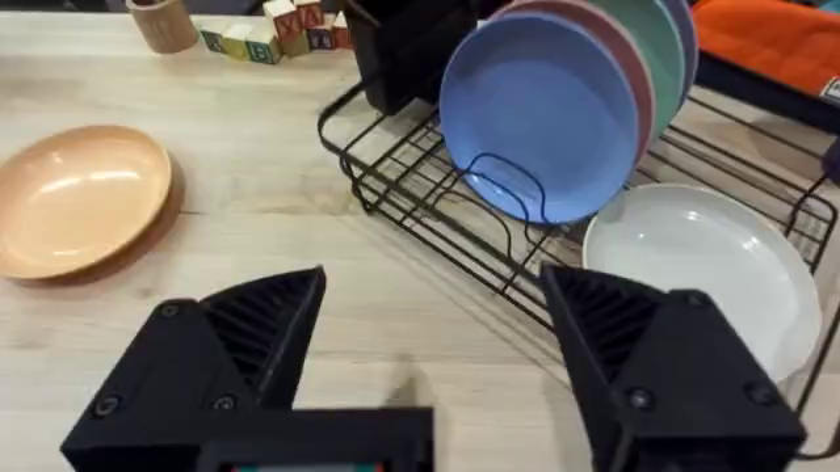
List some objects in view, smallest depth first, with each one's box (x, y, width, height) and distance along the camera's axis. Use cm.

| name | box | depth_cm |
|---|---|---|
| pink plate | [494, 0, 162, 163] | 34.1 |
| green plate | [591, 0, 94, 136] | 38.2 |
| blue plate | [662, 0, 38, 102] | 38.4 |
| blue plate | [440, 13, 199, 211] | 40.3 |
| white plate | [583, 184, 239, 198] | 42.0 |
| black utensil holder | [346, 0, 130, 115] | 44.3 |
| orange plate | [0, 126, 172, 153] | 46.9 |
| black wire dish rack | [318, 75, 522, 339] | 48.8 |
| orange fabric bag | [693, 0, 147, 96] | 48.9 |
| wooden alphabet block | [247, 25, 35, 39] | 55.9 |
| wooden alphabet block | [222, 24, 31, 36] | 56.5 |
| wooden alphabet block | [198, 21, 30, 31] | 56.8 |
| wooden alphabet block | [280, 31, 30, 27] | 57.6 |
| wooden alphabet block | [307, 26, 28, 25] | 58.3 |
| wooden alphabet block | [332, 12, 20, 37] | 58.4 |

